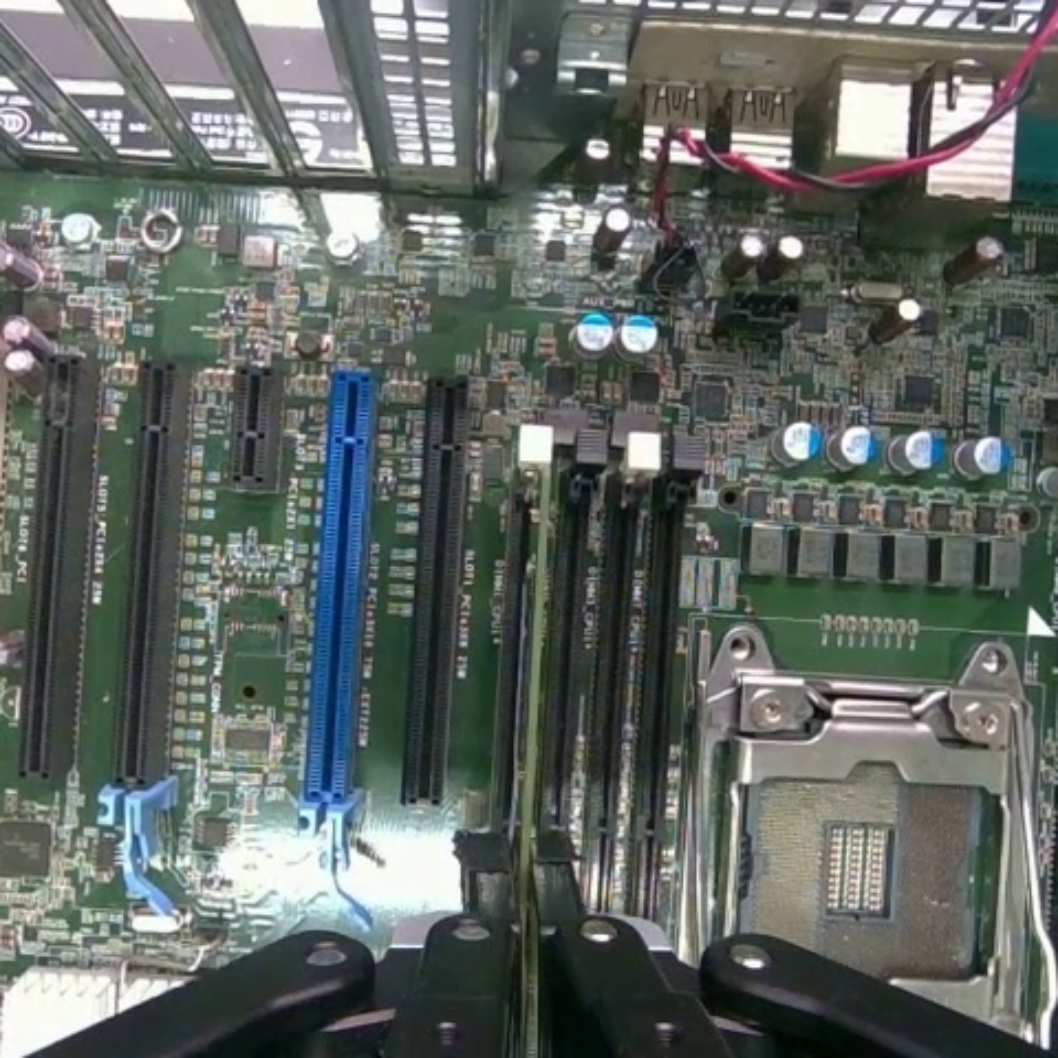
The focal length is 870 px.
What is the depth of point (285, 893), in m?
0.188
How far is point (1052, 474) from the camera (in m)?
0.189
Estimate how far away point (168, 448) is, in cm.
18.8
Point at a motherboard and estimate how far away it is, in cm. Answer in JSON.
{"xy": [281, 245], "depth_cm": 19.1}
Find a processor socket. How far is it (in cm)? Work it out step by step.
Pixel: (862, 838)
Edges: (686, 820), (1036, 842)
Size in pixels = √((1036 − 686)² + (842 − 820)²) = 351 px
Real size ≈ 7.6 cm
Distance = focal length × real size ÷ size in pixels = 870 × 7.6 ÷ 351 = 18.8 cm
